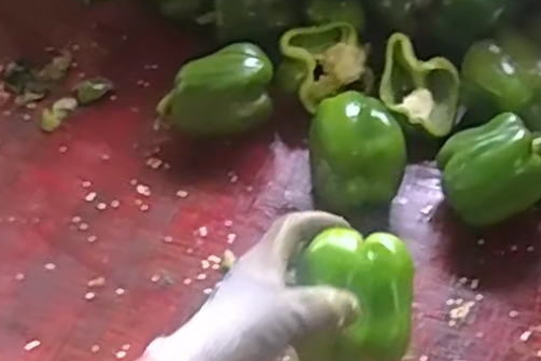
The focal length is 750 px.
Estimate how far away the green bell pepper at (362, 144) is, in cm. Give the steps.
Edges: (353, 90), (353, 212)
Physical size ≈ 10.0 cm
Apparent size = 212 − 90 = 122 px
Distance = focal length × physical size ÷ apparent size = 750 × 10.0 ÷ 122 = 61.5 cm
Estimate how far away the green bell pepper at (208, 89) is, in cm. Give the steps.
Edges: (157, 105), (273, 105)
Physical size ≈ 10.5 cm
Apparent size = 273 − 157 = 116 px
Distance = focal length × physical size ÷ apparent size = 750 × 10.5 ÷ 116 = 67.9 cm
